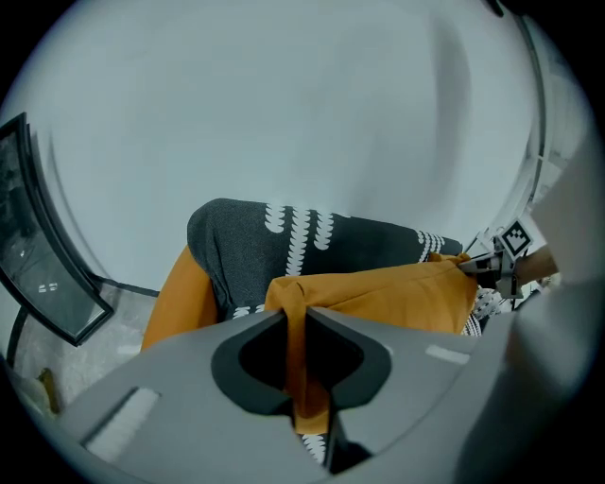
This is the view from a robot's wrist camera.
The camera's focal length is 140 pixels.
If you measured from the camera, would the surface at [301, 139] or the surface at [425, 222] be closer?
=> surface at [301, 139]
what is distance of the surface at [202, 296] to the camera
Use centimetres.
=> 27.6
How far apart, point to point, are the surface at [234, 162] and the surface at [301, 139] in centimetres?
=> 16.1
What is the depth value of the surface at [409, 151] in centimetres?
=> 32.6
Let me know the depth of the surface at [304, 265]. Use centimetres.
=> 39.7
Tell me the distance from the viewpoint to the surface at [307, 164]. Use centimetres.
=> 32.2
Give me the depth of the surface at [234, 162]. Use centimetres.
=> 28.8
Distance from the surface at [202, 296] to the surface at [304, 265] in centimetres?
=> 27.0
